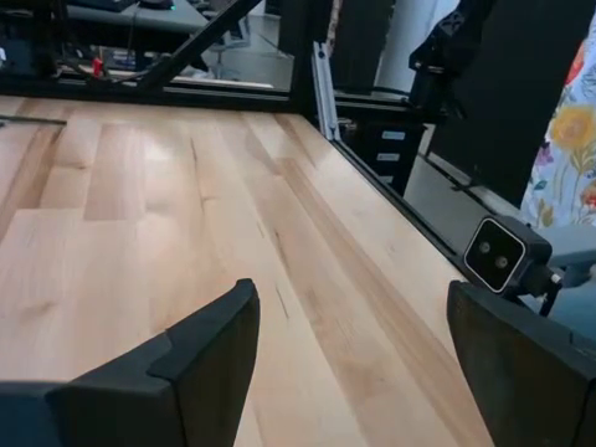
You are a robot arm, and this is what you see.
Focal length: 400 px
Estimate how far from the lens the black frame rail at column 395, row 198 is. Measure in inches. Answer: 16.5
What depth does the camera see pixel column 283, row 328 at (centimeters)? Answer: 23.8
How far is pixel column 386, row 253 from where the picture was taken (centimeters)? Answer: 32.4
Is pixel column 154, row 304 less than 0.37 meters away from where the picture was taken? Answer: yes
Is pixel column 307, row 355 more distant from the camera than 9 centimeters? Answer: yes
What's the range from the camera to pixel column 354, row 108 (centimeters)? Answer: 65.1
